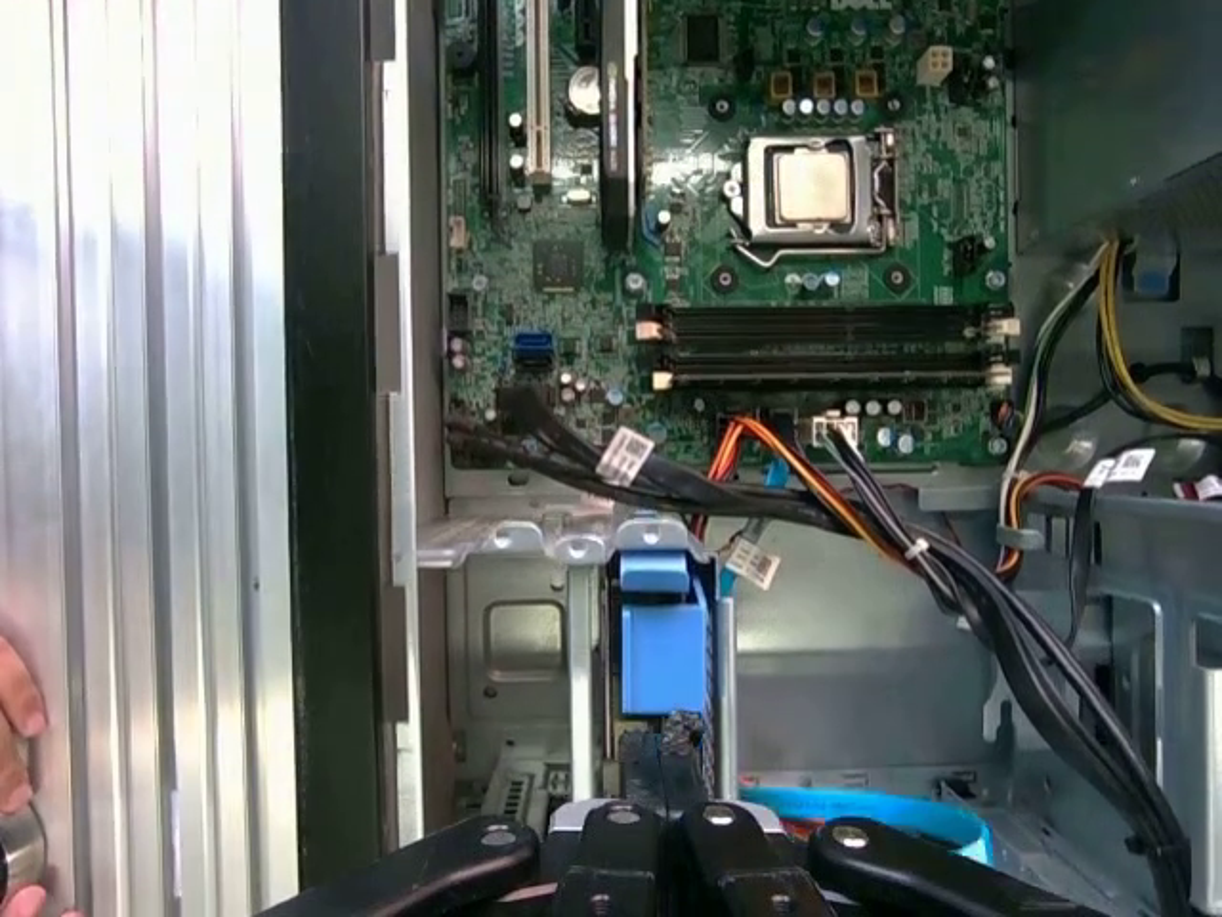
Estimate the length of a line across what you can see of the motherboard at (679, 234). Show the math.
Actual span ≈ 24.4 cm
Opposite edges: (447, 234), (1007, 234)
Span in pixels = 1007 - 447 = 560 px
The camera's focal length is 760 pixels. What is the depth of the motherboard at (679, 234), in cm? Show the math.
Depth = focal length · actual span / span in pixels = 760 · 24.4 / 560 = 33.1 cm
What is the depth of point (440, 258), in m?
0.323
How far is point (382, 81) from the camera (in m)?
0.172
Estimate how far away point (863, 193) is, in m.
0.323
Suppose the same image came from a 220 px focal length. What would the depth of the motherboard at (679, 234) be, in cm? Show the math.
Depth = focal length · actual span / span in pixels = 220 · 24.4 / 560 = 9.6 cm
